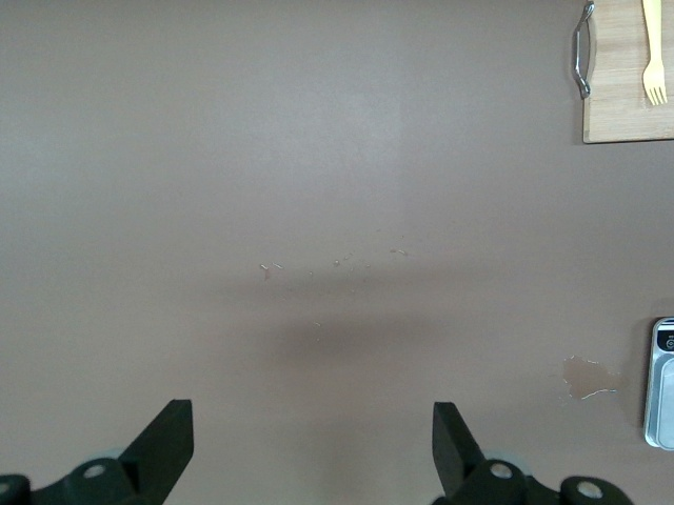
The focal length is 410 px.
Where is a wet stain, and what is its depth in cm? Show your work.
Pixel: (588, 378)
Endpoints: (563, 373), (616, 390)
Size in pixels = √((616 - 563)² + (390 - 373)²) = 56 px
Real size ≈ 8.7 cm
Depth = focal length × real size / size in pixels = 410 × 8.7 / 56 = 63.7 cm
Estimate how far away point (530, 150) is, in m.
0.564
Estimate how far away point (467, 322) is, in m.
0.608
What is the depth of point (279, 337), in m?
0.618
